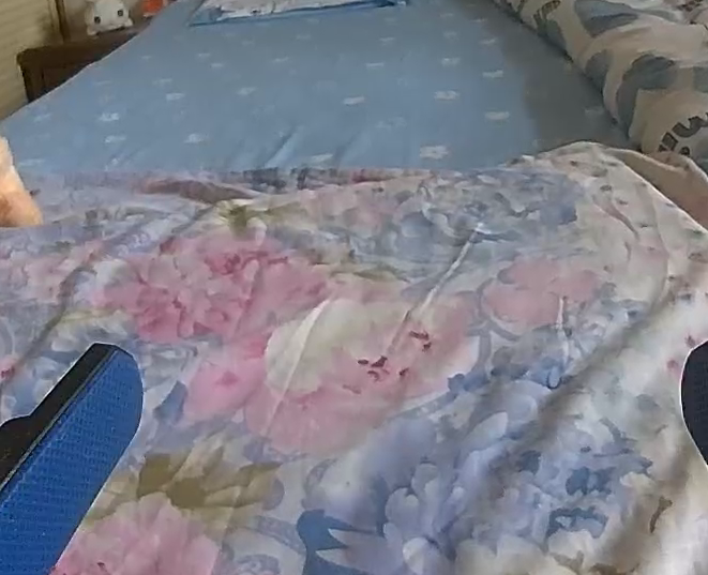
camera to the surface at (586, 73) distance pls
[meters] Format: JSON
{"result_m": 0.997}
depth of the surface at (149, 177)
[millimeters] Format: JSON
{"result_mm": 785}
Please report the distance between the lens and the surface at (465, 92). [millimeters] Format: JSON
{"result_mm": 1015}
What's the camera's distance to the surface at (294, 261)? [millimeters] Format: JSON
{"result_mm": 459}
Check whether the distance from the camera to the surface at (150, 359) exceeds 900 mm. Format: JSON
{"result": false}
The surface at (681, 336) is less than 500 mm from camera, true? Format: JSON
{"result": true}
